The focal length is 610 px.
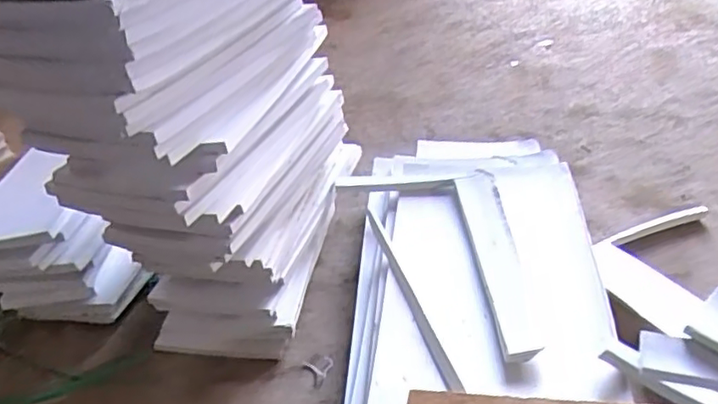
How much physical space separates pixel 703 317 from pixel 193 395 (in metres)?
0.501

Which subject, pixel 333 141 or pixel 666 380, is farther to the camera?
pixel 333 141

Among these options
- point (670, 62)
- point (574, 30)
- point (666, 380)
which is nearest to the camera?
point (666, 380)

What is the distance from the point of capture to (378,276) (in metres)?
0.674

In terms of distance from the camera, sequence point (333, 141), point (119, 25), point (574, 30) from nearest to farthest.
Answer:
point (119, 25) < point (333, 141) < point (574, 30)

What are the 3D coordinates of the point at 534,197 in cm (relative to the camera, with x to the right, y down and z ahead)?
(20.6, -0.5, 71.8)

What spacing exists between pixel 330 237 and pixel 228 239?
0.936 feet

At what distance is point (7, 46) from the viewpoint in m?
0.489

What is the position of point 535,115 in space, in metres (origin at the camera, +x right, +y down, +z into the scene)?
(0.308, -0.151, 1.068)

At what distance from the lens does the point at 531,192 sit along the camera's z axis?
2.389ft

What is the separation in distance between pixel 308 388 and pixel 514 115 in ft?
2.151

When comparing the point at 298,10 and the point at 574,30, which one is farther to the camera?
the point at 574,30

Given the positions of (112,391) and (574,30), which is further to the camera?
(574,30)

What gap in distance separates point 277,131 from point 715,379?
45.6 cm

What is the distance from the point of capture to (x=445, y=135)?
40.50 inches

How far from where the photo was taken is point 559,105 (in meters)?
1.092

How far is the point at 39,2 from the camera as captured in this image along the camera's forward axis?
438 millimetres

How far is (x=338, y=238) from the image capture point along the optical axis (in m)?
0.845

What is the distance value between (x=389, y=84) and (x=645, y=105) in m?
0.480

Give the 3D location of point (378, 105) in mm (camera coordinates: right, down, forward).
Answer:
(39, -186, 1182)

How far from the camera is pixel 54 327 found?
2.477 ft

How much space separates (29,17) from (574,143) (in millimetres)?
803

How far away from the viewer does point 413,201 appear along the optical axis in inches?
30.84
